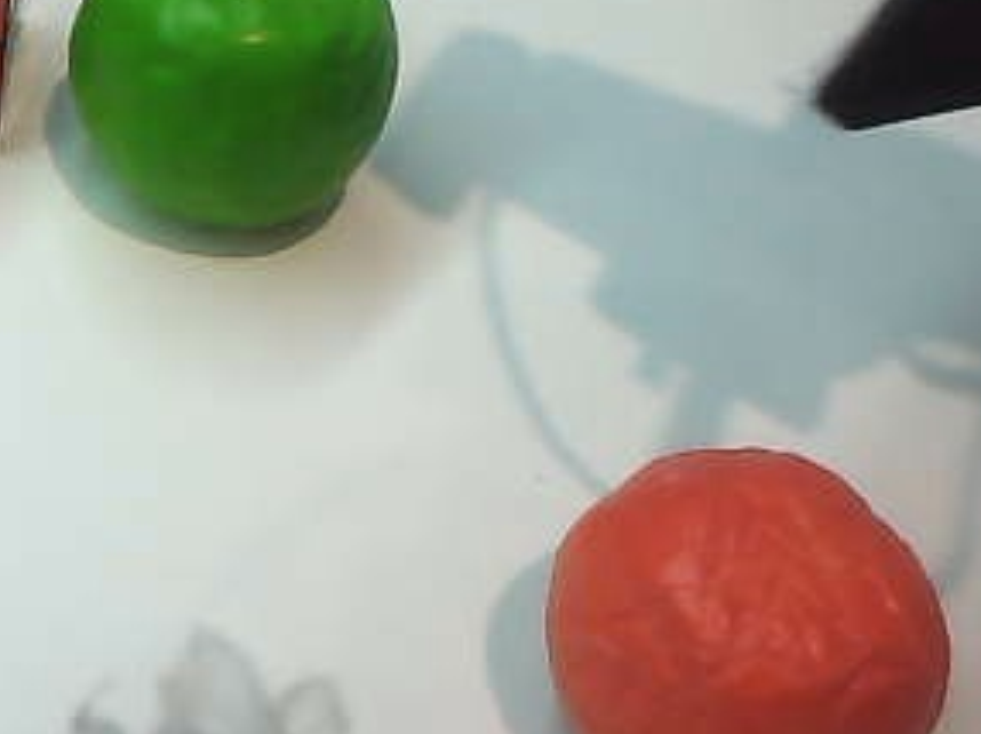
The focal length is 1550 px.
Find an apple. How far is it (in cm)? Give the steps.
Location: (234, 39)
Edge pixels: (81, 12), (387, 114)
Size in pixels = √((387 − 81)² + (114 − 12)²) = 323 px
Real size ≈ 7.6 cm
Depth = focal length × real size / size in pixels = 1550 × 7.6 / 323 = 36.5 cm
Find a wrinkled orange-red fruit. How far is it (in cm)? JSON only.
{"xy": [752, 656], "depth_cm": 26.9}
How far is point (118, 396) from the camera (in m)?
0.35
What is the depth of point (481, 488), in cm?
35.9
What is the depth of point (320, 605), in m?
0.33
